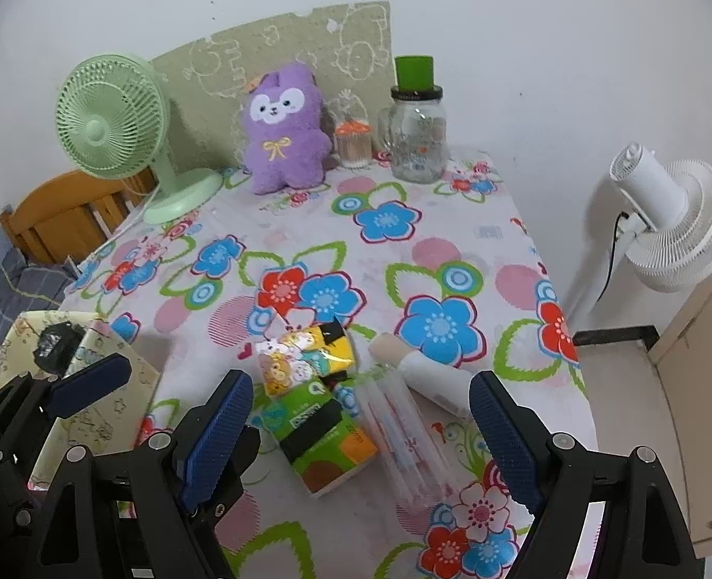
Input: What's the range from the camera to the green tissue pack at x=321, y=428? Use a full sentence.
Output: The green tissue pack at x=321, y=428 lies at roughly 0.199 metres from the camera.
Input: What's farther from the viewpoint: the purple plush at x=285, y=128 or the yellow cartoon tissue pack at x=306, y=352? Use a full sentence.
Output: Measured from the camera, the farther of the purple plush at x=285, y=128 and the yellow cartoon tissue pack at x=306, y=352 is the purple plush.
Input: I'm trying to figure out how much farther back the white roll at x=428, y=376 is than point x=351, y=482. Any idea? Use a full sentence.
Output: The distance from the camera to the white roll at x=428, y=376 minus the distance to point x=351, y=482 comes out to 0.032 metres.
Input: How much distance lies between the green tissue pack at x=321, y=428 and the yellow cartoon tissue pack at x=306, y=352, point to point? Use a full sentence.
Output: From the green tissue pack at x=321, y=428 to the yellow cartoon tissue pack at x=306, y=352 it is 0.064 metres.
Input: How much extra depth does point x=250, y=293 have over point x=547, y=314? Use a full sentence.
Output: The additional distance from the camera to point x=250, y=293, beyond point x=547, y=314, is 0.064 metres.
